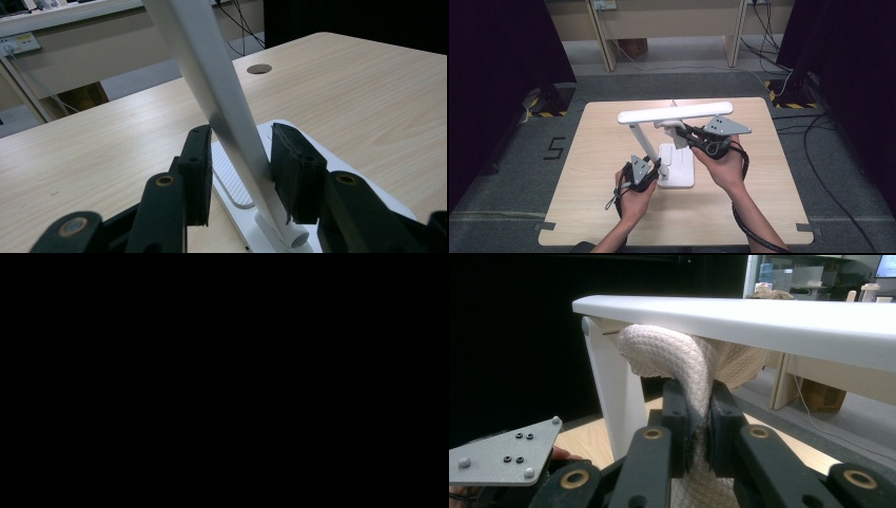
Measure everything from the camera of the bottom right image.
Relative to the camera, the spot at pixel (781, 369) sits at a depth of 67 in.
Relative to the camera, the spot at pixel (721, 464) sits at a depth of 3 in.
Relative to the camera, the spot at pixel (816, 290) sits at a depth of 169 in.
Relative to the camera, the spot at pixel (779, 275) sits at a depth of 167 in.
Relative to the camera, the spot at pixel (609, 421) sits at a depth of 7 in.
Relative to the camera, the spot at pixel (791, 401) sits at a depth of 76 in.
